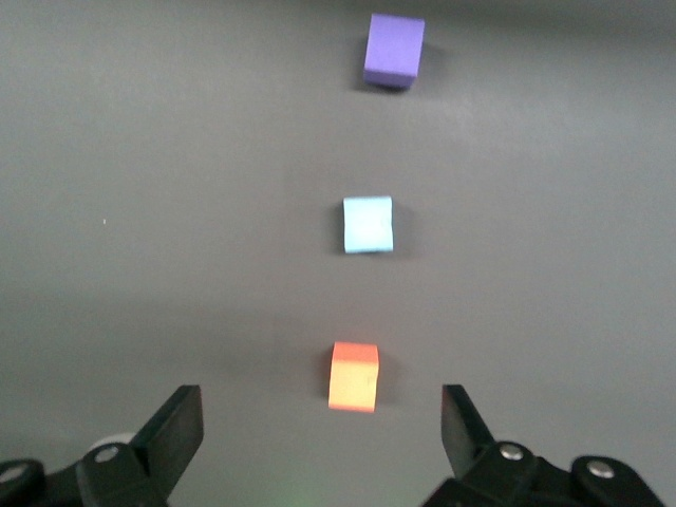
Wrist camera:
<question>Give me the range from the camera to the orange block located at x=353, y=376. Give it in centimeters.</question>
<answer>52.2</answer>
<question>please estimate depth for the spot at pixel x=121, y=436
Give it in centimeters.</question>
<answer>61.4</answer>
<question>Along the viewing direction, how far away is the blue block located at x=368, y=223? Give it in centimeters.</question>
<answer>50.1</answer>
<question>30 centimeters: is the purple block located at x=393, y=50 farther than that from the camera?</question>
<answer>yes</answer>
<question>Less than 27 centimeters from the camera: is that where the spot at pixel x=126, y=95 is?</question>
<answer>no</answer>
